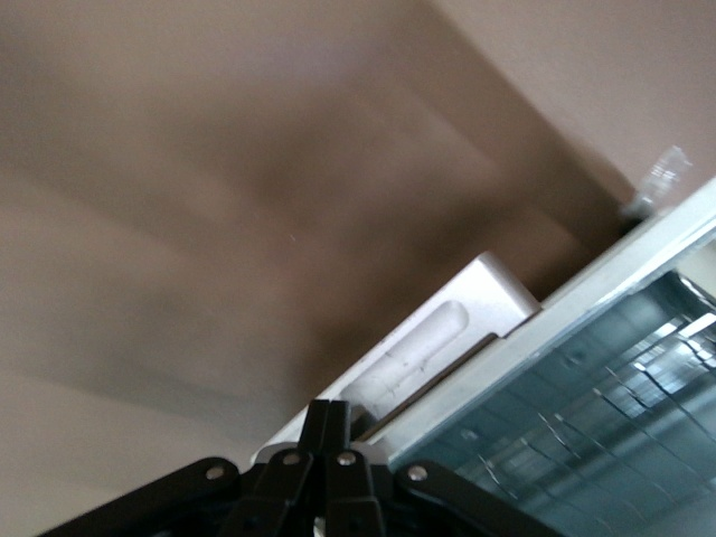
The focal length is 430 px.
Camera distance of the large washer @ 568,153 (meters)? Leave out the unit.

Not visible.

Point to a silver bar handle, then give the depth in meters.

431,341, 0.21 m

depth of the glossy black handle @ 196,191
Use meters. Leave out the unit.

Can't see any glossy black handle.

